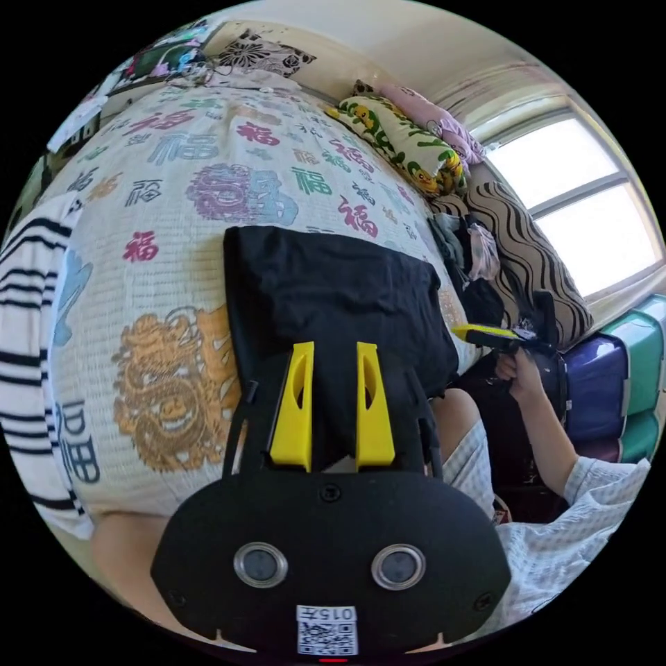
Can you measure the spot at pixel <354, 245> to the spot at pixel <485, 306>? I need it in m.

roughly 0.721 meters

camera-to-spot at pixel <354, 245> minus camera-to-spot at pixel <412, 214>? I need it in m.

roughly -0.360 meters

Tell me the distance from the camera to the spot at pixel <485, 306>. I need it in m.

roughly 0.685 meters

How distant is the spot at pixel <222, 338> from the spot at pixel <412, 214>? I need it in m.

roughly 0.825 meters

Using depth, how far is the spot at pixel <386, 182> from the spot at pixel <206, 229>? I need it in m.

roughly 0.763 meters

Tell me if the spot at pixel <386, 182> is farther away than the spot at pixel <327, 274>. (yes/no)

yes

